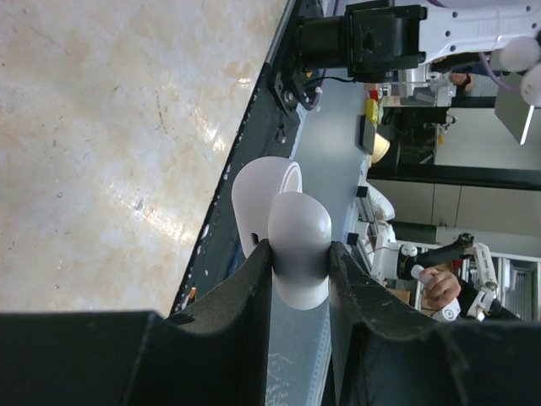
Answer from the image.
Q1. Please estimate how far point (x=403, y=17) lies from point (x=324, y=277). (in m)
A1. roughly 0.358 metres

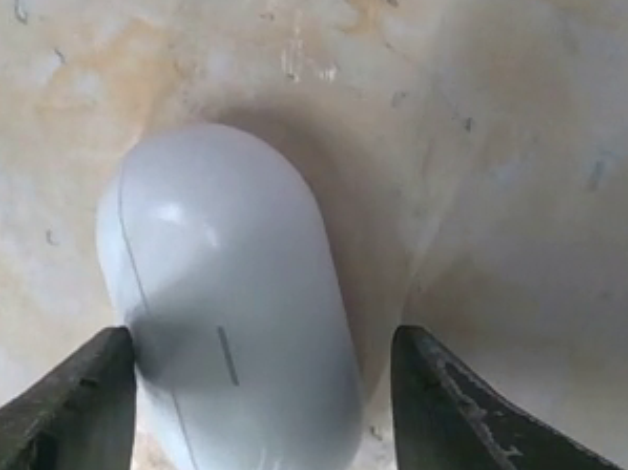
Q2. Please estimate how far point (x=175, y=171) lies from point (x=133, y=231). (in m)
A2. roughly 0.012 metres

